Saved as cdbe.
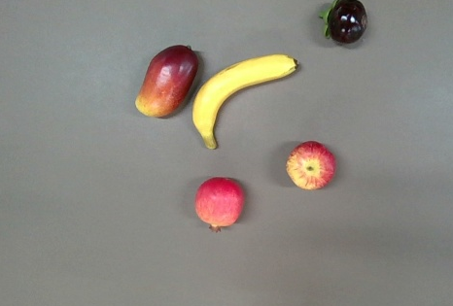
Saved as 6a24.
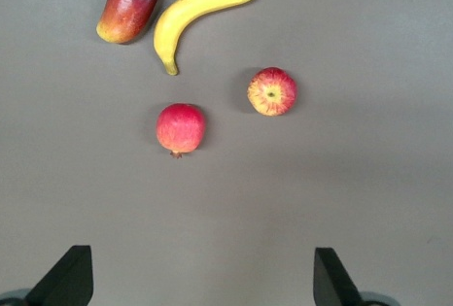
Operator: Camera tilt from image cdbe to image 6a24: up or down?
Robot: down
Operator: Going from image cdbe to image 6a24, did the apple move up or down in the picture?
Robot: up
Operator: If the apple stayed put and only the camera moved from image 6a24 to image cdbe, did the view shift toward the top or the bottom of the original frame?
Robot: the top
